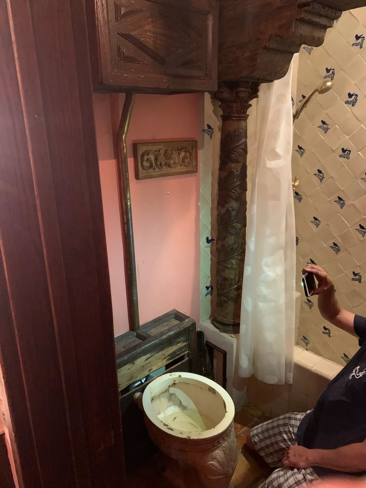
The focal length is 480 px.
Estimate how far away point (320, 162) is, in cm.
274.3
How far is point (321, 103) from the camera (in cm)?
266.3
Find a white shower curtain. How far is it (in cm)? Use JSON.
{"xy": [270, 245], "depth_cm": 238.9}
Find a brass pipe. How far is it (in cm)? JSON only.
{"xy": [127, 215], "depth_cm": 225.0}
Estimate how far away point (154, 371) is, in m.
2.421
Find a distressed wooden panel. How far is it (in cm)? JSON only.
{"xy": [155, 346], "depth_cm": 238.3}
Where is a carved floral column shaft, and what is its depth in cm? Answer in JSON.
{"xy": [231, 202], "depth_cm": 244.0}
